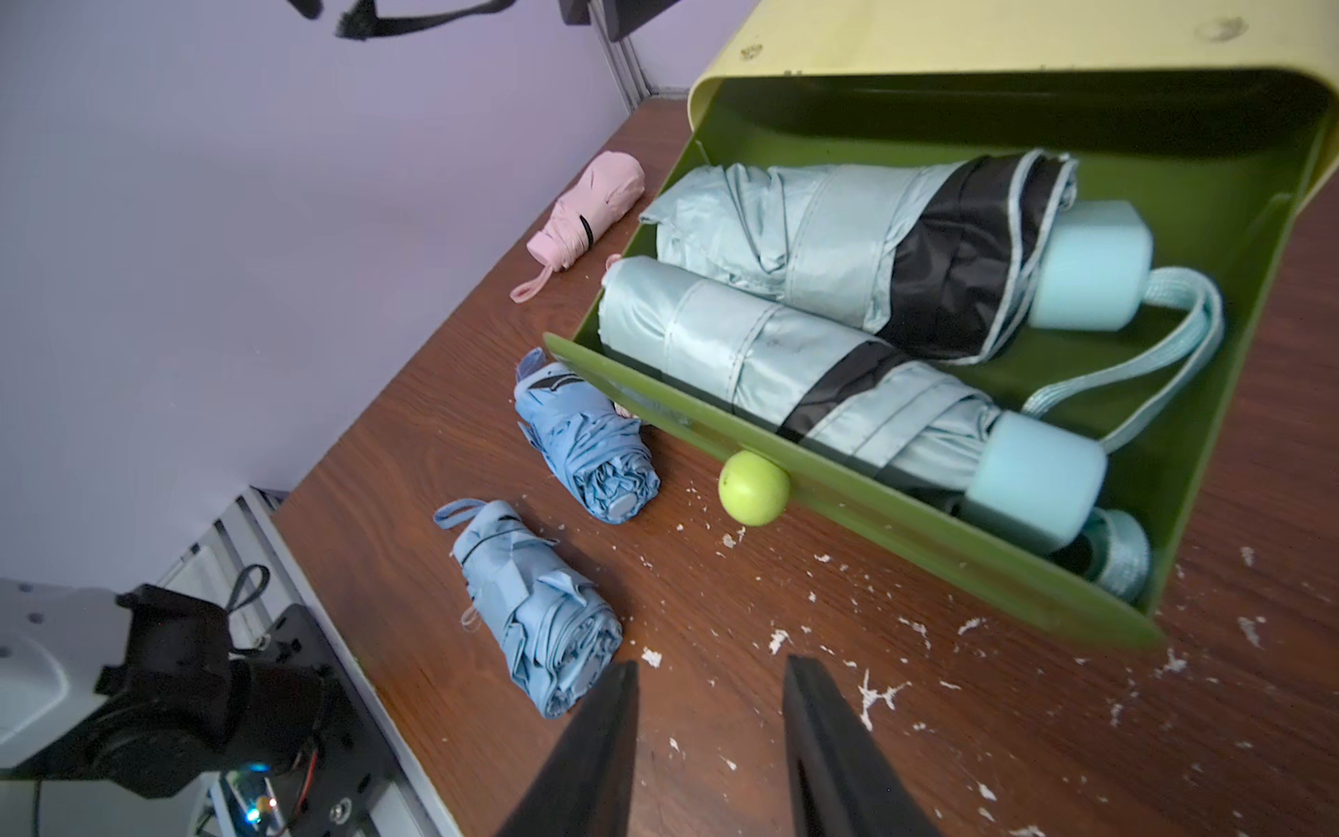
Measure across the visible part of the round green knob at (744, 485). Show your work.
Real span: about 2.4 cm
Opposite edges: (721, 472), (785, 509)
Apparent span = sqrt((785 - 721)^2 + (509 - 472)^2) = 74 px
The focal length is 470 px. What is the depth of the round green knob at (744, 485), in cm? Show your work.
Depth = focal length * real span / apparent span = 470 * 2.4 / 74 = 15.2 cm
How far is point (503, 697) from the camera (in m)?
0.327
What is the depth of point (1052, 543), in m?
0.117
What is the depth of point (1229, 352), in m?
0.117
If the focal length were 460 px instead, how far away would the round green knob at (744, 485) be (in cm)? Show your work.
Depth = focal length * real span / apparent span = 460 * 2.4 / 74 = 14.9 cm
